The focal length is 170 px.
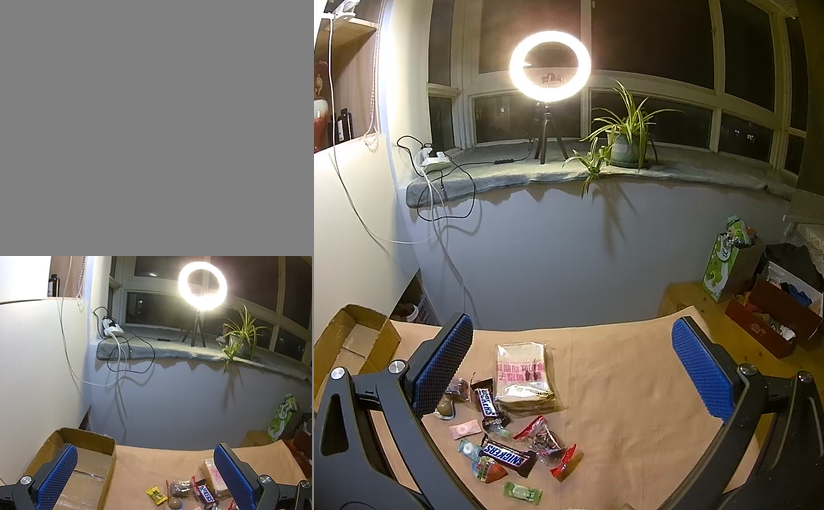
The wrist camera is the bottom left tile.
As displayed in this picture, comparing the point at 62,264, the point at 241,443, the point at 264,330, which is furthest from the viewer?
the point at 264,330

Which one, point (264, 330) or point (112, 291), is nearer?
point (112, 291)

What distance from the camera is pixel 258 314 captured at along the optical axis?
1.268 metres

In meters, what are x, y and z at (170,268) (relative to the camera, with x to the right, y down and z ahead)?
(0.144, -0.999, 1.171)

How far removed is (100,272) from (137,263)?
2.376 feet

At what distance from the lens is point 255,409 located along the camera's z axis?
2.640 feet

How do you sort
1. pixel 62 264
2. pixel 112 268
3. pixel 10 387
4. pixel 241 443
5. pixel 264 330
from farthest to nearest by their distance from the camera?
1. pixel 264 330
2. pixel 112 268
3. pixel 241 443
4. pixel 62 264
5. pixel 10 387

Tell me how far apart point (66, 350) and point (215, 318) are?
1259 millimetres

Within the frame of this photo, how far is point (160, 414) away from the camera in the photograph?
82.6 cm

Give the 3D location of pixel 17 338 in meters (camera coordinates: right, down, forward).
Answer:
(-0.292, -0.103, 0.248)

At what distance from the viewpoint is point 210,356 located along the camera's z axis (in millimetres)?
697

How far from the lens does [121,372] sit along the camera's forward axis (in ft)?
2.429

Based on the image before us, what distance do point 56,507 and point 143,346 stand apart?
25.23 inches

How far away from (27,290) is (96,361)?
49.5 centimetres

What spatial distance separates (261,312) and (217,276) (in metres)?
0.931

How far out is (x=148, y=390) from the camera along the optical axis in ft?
2.541

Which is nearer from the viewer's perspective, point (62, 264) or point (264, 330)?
point (62, 264)

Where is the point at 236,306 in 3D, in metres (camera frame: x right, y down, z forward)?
(0.744, -0.709, 1.254)

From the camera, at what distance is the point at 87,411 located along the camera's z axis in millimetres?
746

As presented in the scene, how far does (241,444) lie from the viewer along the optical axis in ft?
2.998

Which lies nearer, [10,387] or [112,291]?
[10,387]

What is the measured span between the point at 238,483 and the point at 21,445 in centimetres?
42.7

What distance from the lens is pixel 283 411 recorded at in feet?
2.440
